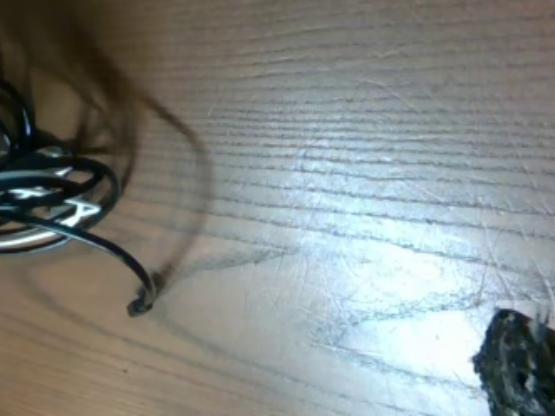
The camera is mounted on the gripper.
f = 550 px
ok so the surface at column 121, row 228 and the surface at column 443, row 91, which one is further away from the camera in this shot the surface at column 121, row 228
what is distance of the surface at column 175, row 94 to the camera
Give it in mm. 236 mm
Guess how far the surface at column 181, row 126 is from the lens. Give it in mm. 241 mm
I'd like to know the distance between the surface at column 175, row 94 and the surface at column 121, row 228. Give it in mm. 83 mm
How much distance separates the camera from the surface at column 285, row 223? Give it in mm. 246 mm
Range to the surface at column 401, row 277? Give it in mm. 240 mm
How far away from the viewer does the surface at column 477, row 292 sit? Give it in mm. 232 mm
The surface at column 443, row 91 from the surface at column 181, row 126, distance? Give it in mm. 109 mm
